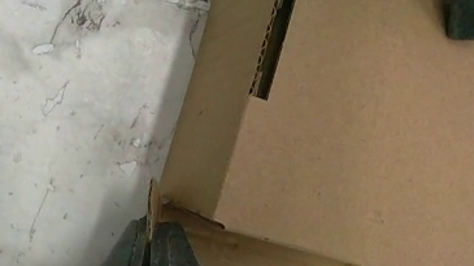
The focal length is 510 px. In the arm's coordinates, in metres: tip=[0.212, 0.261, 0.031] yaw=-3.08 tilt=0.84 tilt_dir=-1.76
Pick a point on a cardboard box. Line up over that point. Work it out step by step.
Cardboard box: pixel (357, 138)
Where the gripper would land: (139, 219)
Gap right in the picture ≈ 0.043 m
Gap up in the picture ≈ 0.026 m
Picture right, in the arm's axes = (cos(yaw), sin(yaw)) = (cos(-3.08), sin(-3.08)) = (-0.998, -0.062)
Picture up, in the arm's axes = (-sin(yaw), cos(yaw)) = (0.062, -0.998)
Move = gap right · picture right + gap up · picture up = 0.043 · (-0.998, -0.062) + 0.026 · (0.062, -0.998) = (-0.041, -0.029) m
Goal = tip + move = (0.212, 0.261) + (-0.041, -0.029) = (0.171, 0.232) m
Distance to move = √((-0.041)² + (-0.029)²) = 0.050 m
Lined up before moving (within 0.02 m)? 0.050 ≥ 0.02, so no
